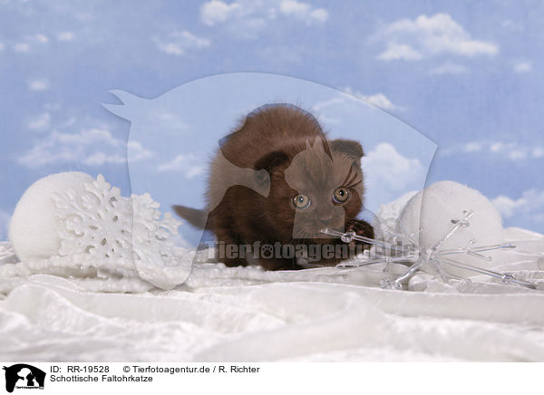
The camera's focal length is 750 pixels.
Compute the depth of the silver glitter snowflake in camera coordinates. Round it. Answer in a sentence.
It's 64 centimeters away.
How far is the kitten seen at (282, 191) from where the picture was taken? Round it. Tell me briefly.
63 centimeters from the camera.
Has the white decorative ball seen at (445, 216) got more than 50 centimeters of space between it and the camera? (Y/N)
Y
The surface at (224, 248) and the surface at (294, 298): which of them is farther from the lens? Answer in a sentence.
The surface at (224, 248) is the farther one.
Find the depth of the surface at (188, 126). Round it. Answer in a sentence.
Its depth is about 65 centimeters.
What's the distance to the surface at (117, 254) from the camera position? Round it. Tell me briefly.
Close to 65 centimeters.
